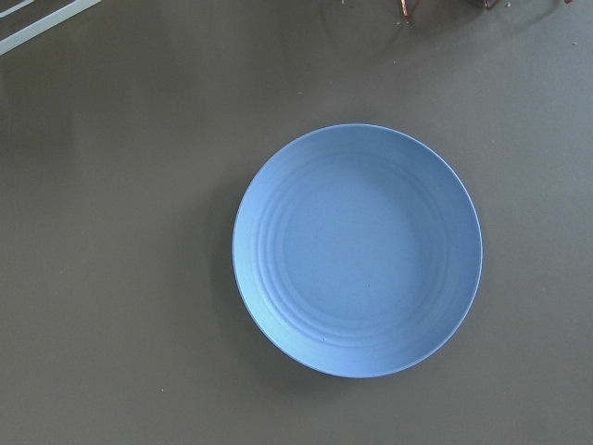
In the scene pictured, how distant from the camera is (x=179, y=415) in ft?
1.243

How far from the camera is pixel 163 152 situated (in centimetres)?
39.9

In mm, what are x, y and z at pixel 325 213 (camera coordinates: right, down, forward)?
(27, -11, 406)

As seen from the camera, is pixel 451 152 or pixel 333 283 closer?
pixel 333 283

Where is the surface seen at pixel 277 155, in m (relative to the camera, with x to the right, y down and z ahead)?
(-0.017, -0.061, 0.378)

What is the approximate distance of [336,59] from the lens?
1.393ft

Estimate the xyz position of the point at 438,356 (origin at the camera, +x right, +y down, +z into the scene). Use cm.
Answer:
(13.4, 12.4, 40.7)

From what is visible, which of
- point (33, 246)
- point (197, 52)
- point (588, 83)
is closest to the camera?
point (33, 246)

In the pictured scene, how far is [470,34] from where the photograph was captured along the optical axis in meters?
0.440

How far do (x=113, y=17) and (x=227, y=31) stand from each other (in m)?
0.107

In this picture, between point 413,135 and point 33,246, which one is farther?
point 413,135

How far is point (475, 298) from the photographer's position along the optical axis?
0.415m

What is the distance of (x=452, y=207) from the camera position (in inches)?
15.78

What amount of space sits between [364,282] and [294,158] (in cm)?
13.2

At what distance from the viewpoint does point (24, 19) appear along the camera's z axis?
39.6 cm

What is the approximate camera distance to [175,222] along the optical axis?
39.5cm

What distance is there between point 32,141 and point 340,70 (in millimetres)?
294

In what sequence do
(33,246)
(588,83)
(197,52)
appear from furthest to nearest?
(588,83), (197,52), (33,246)

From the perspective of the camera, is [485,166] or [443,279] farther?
[485,166]

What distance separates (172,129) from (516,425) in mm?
428

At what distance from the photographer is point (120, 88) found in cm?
40.1

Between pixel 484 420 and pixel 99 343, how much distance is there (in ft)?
1.178

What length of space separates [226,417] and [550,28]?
0.505 meters
